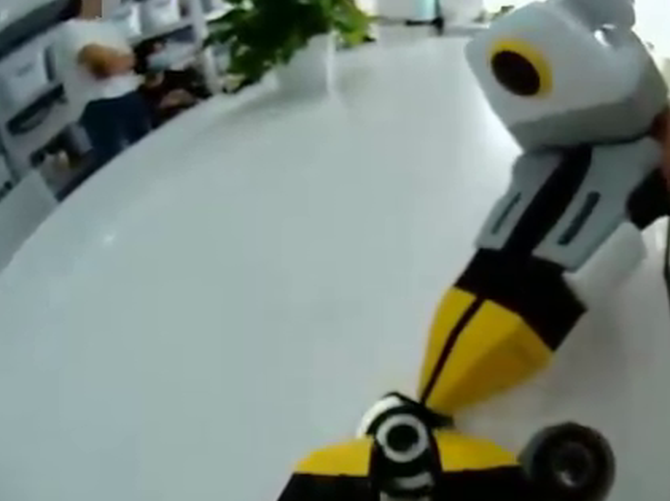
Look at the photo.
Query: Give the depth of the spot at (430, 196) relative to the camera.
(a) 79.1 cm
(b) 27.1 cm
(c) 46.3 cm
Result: b
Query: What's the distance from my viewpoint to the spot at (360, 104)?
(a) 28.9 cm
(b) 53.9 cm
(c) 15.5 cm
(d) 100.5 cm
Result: b
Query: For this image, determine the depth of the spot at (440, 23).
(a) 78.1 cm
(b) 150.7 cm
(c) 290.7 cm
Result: b
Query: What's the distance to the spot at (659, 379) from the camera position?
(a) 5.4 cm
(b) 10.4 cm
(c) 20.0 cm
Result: b
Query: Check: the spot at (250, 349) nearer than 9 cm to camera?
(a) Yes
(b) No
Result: b
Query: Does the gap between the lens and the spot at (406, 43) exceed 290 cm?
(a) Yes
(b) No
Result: b
